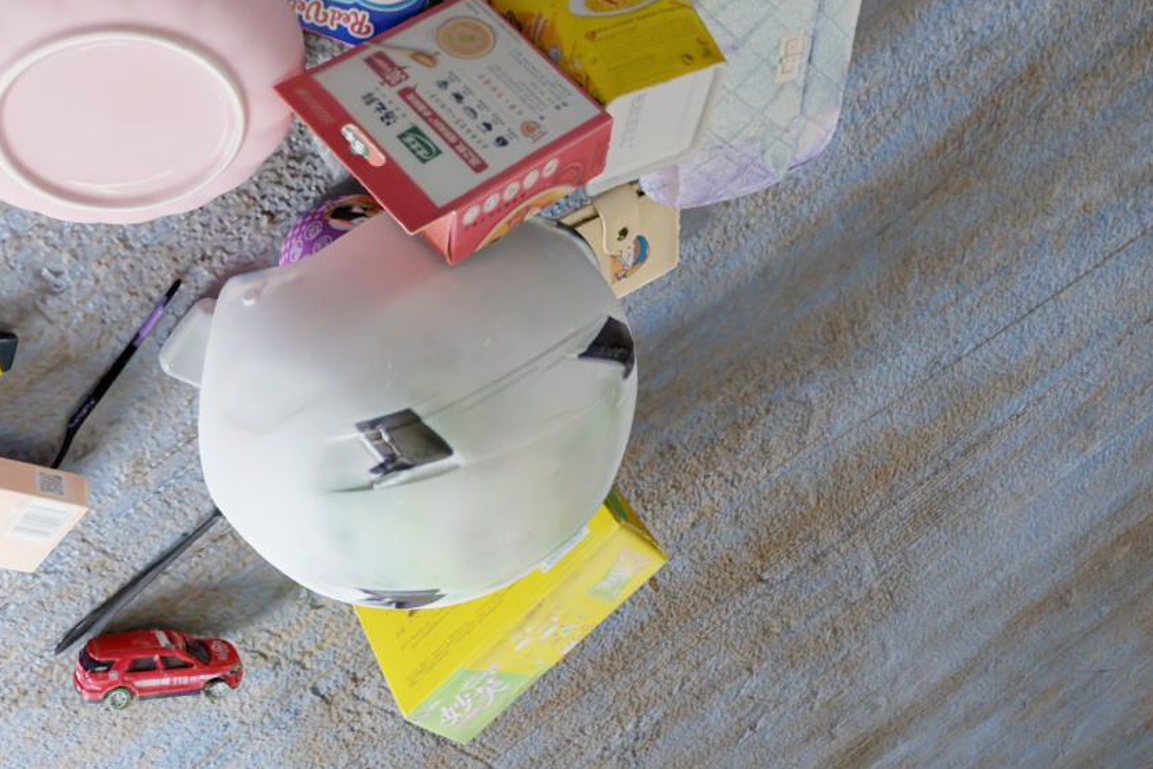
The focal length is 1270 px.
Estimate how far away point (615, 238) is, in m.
0.843
